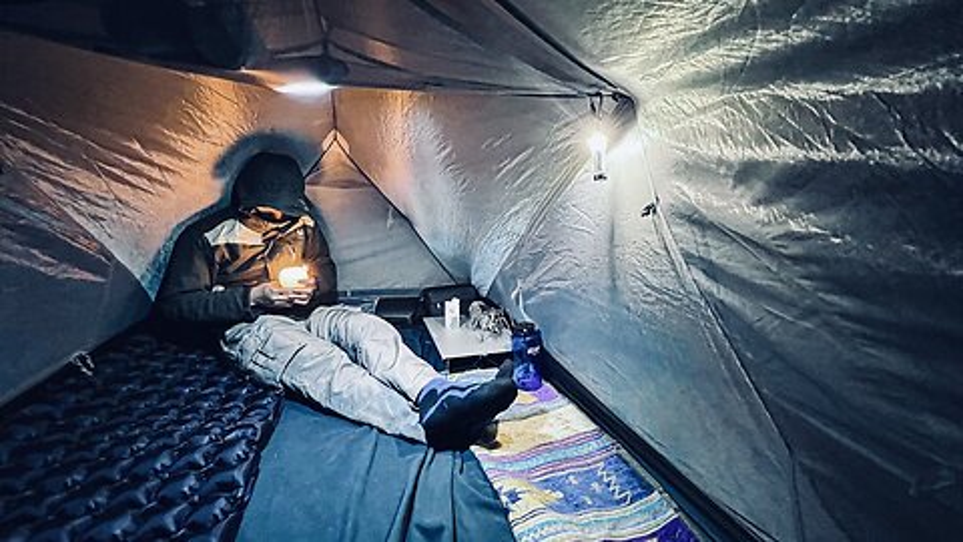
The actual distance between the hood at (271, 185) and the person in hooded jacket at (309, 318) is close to forty-seven centimetres.
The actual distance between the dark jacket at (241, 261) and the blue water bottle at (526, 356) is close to ninety-three centimetres.
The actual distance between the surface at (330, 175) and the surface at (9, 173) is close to one hundred twelve centimetres.
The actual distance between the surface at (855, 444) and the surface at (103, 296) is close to one hundred eighty-seven centimetres.
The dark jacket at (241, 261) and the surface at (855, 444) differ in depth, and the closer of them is the surface at (855, 444).
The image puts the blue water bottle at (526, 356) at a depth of one hundred eighty-four centimetres.
